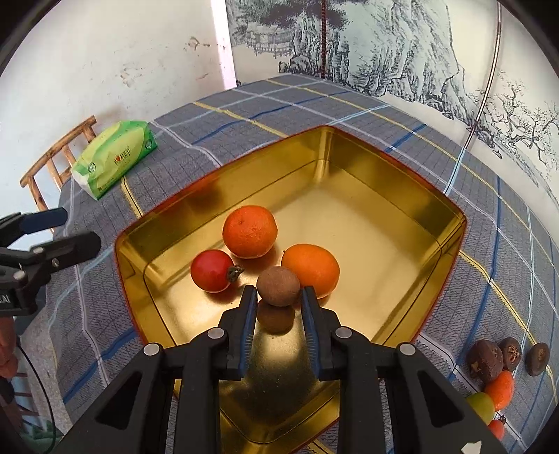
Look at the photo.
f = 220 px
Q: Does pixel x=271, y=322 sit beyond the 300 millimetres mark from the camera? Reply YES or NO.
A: NO
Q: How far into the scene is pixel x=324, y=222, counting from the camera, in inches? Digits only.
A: 7.5
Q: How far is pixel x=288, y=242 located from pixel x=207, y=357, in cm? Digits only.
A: 12.6
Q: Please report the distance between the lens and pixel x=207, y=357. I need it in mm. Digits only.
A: 64
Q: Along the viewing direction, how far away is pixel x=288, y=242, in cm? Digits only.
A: 17.9
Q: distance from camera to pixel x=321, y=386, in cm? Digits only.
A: 11.3
